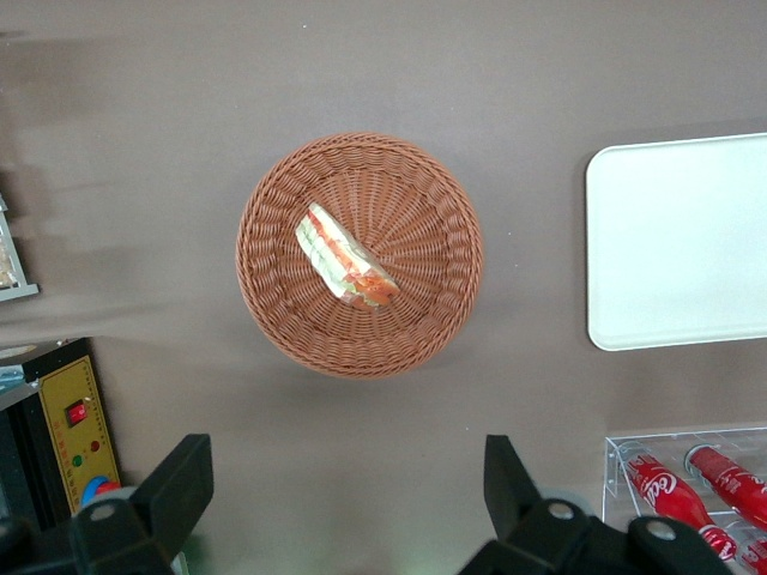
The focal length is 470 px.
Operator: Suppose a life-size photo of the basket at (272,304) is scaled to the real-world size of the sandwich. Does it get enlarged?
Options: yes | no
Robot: no
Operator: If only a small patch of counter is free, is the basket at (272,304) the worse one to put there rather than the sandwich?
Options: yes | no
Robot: yes
